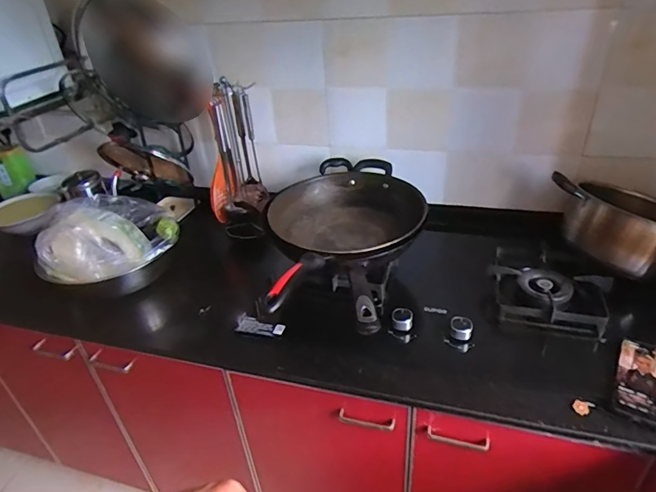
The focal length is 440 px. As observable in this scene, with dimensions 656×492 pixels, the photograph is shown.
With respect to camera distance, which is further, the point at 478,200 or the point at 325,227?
the point at 478,200

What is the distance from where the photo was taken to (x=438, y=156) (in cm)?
114.6

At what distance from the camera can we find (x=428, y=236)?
4.079ft

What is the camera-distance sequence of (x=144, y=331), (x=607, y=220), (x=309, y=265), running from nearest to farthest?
(x=309, y=265)
(x=607, y=220)
(x=144, y=331)

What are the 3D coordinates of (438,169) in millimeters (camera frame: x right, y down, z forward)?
(292, -203, 1162)

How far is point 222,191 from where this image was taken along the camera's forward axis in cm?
119.1

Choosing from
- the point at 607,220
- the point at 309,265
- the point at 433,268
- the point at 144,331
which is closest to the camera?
the point at 309,265

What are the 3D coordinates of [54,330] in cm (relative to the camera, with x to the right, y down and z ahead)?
(-67.2, 20.8, 107.9)

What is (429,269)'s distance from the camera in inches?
50.31

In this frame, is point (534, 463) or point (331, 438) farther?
point (331, 438)

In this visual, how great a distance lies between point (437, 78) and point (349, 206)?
1.202 feet

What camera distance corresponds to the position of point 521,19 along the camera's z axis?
3.069 feet

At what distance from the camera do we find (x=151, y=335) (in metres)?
1.077

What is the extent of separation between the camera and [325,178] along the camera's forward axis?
1.095 meters

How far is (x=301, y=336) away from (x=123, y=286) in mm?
414

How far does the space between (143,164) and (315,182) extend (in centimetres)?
57.6

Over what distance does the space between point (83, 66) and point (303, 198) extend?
0.607 m

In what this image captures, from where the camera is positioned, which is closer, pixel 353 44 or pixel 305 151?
pixel 353 44

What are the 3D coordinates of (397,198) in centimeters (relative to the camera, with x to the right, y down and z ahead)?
(16.7, -11.5, 106.1)

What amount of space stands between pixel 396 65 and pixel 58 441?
1.473 meters

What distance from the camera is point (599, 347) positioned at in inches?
32.10

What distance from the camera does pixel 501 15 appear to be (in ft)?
3.080

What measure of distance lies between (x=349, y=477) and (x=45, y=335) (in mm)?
893
